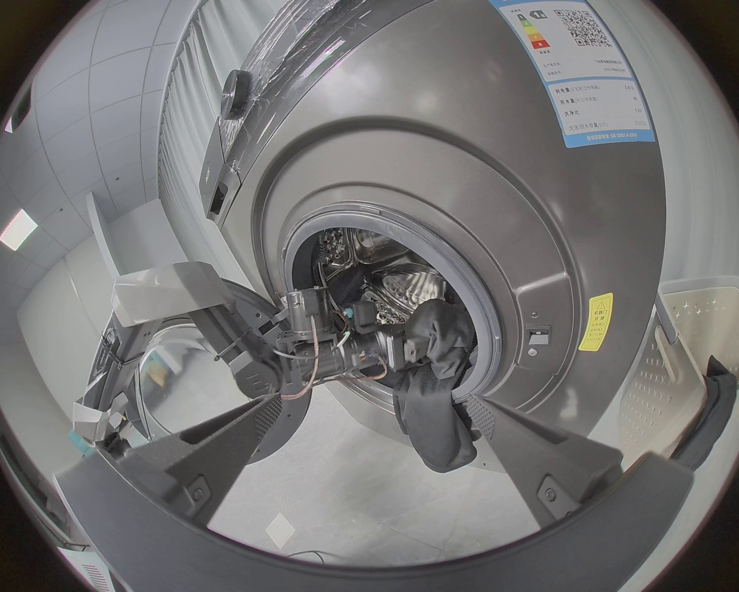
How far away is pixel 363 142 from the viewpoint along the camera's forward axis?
0.128 metres

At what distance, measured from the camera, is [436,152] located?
0.108m

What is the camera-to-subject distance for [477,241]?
5.20 inches

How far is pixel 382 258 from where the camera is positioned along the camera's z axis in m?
0.556

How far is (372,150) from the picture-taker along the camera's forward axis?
129 millimetres

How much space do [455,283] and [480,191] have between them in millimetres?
72

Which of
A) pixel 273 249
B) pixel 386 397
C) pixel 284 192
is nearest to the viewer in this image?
pixel 284 192

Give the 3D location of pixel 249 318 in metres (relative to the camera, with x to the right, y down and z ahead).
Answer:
(-0.216, 0.040, 0.324)

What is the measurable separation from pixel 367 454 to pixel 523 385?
21.65 inches

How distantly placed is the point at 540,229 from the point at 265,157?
25.3 centimetres

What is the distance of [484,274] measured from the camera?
14.2cm

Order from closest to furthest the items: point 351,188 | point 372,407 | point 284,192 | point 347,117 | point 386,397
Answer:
1. point 347,117
2. point 351,188
3. point 284,192
4. point 386,397
5. point 372,407

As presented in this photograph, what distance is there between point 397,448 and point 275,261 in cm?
59.4

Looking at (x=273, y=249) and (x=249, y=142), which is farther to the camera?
(x=273, y=249)

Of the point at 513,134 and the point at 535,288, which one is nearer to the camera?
the point at 513,134

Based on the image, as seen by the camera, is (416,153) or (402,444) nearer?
(416,153)

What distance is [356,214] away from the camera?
167 millimetres

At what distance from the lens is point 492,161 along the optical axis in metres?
0.092

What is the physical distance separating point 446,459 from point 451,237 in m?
0.325

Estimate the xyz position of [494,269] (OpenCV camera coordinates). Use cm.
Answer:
(9.3, -2.0, 13.6)

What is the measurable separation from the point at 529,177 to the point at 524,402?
0.780 feet

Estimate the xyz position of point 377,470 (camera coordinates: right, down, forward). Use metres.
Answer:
(0.021, 0.501, 0.463)

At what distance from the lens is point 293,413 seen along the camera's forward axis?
0.387 m
